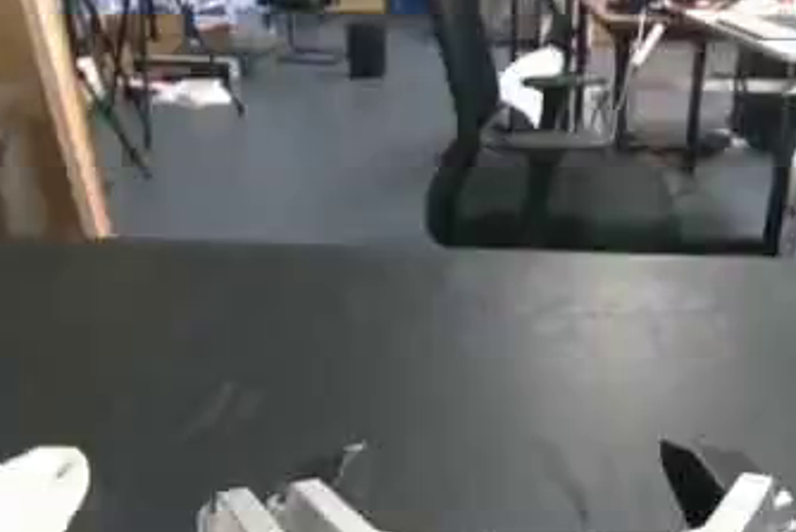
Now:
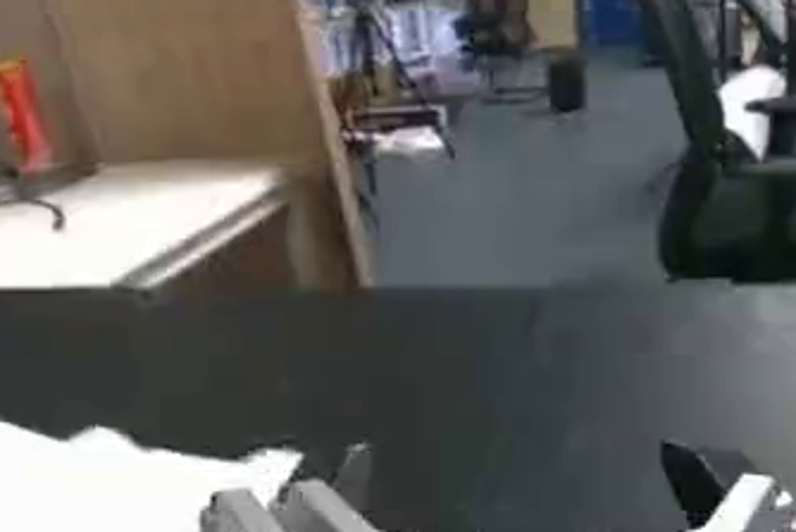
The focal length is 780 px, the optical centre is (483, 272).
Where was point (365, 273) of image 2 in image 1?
[95, 222]
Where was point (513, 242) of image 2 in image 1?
[295, 206]
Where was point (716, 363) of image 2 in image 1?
[384, 323]
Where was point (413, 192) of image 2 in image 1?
[194, 146]
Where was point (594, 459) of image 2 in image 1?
[219, 423]
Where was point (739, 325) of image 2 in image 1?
[420, 285]
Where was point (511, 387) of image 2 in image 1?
[156, 346]
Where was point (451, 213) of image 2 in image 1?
[232, 173]
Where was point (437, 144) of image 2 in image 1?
[225, 99]
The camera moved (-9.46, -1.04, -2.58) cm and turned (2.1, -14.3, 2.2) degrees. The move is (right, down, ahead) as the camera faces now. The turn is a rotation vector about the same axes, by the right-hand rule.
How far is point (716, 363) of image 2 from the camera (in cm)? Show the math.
In image 1: (384, 323)
Lens distortion: small
Corrected for the turn = (384, 323) rotated by (-2.1, 14.3, -2.2) degrees = (582, 352)
Disparity in x = 582 − 716 = -134 px
Pixels from centre = 582 − 483 = 99 px
Depth = (focal length × move right − pixels from centre × move ahead) / disparity = (780 × (-9.46) − 99 × (-2.58)) / (-134) = (-7378.8 − (-255.42)) / (-134) = -7123.38 / (-134) = 53.2 cm
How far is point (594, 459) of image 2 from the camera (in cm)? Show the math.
In image 1: (219, 423)
Lens distortion: small
Corrected for the turn = (219, 423) rotated by (-2.1, 14.3, -2.2) degrees = (428, 451)
Disparity in x = 428 − 594 = -166 px
Pixels from centre = 428 − 483 = -55 px
Depth = (focal length × move right − pixels from centre × move ahead) / disparity = (780 × (-9.46) − (-55) × (-2.58)) / (-166) = (-7378.8 − 141.9) / (-166) = -7520.7 / (-166) = 45.3 cm
